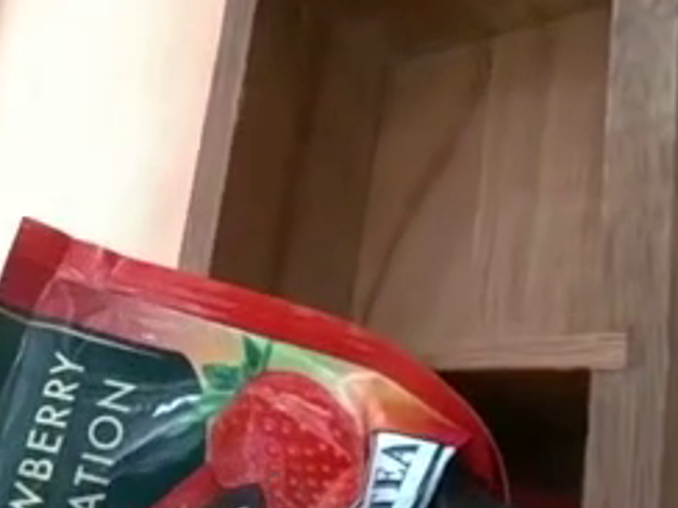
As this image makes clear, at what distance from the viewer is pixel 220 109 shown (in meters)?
0.16

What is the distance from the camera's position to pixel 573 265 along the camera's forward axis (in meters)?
0.15

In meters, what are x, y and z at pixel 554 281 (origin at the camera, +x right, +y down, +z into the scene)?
(0.035, 0.005, 0.154)

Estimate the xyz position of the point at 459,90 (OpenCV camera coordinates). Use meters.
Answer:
(0.022, -0.030, 0.176)

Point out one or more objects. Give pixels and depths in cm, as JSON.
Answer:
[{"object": "wooden tray", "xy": [576, 145], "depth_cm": 16.0}]

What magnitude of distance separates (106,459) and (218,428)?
14 millimetres

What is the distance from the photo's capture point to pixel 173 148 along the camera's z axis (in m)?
0.24

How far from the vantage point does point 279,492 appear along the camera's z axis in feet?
0.33

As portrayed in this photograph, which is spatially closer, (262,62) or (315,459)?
(315,459)

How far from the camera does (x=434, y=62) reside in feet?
0.59

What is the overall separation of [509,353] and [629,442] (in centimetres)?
1.8

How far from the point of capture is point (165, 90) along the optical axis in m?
0.25

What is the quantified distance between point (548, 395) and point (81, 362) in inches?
2.25

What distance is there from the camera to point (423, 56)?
0.18m

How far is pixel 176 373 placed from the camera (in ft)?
0.35

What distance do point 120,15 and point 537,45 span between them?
15.4 cm

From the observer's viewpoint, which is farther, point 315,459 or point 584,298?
point 584,298

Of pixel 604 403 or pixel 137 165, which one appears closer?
pixel 604 403
